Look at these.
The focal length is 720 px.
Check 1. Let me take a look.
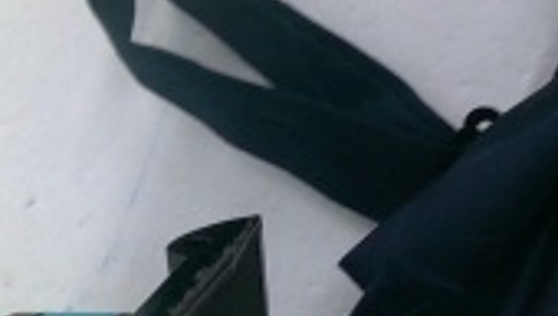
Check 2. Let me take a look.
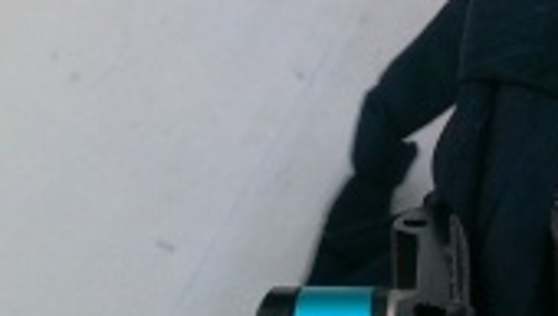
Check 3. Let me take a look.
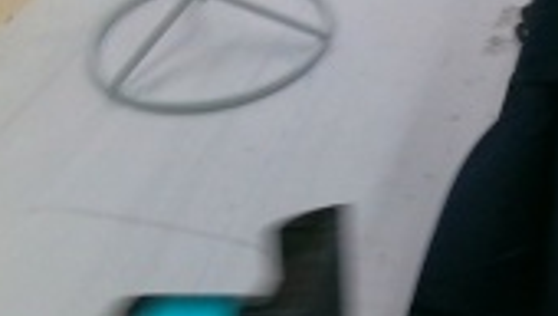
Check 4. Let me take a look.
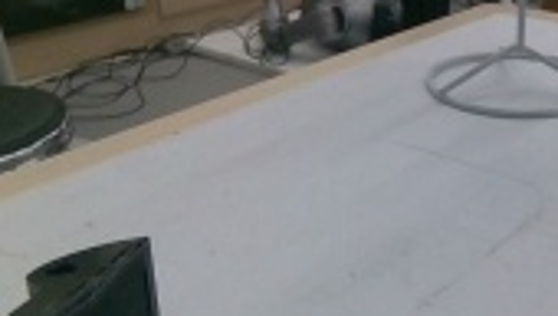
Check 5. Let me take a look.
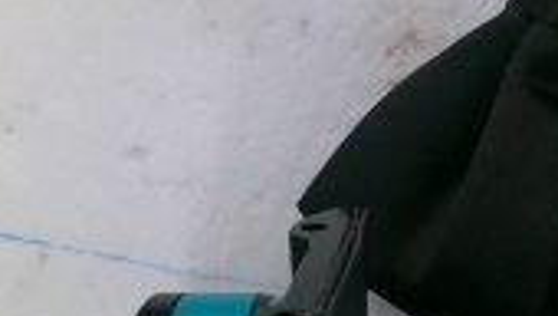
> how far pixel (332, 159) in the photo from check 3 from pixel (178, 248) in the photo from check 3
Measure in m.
approx. 0.080 m
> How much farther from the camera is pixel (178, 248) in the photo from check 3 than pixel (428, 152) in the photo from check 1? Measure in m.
0.206 m
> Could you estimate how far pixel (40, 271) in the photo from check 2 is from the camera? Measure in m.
approx. 0.208 m
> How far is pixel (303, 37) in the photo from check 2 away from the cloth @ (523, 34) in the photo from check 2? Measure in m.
approx. 0.156 m
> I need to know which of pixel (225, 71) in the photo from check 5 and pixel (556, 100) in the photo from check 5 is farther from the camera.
pixel (225, 71) in the photo from check 5
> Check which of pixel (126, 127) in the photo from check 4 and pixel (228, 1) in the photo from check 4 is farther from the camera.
pixel (228, 1) in the photo from check 4
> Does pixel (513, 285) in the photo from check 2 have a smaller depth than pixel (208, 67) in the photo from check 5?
yep
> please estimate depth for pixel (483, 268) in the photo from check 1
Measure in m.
approx. 0.095 m
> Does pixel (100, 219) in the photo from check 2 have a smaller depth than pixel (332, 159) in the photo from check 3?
yep
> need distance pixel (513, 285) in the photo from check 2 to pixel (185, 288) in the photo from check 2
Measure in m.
approx. 0.128 m
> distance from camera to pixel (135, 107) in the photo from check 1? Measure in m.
approx. 0.140 m
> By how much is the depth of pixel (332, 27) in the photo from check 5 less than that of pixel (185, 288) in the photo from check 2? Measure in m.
0.066 m
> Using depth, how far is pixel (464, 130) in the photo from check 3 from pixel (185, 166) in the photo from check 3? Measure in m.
approx. 0.133 m
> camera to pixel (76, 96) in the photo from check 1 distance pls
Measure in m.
approx. 0.144 m
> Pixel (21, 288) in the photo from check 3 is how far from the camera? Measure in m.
approx. 0.314 m
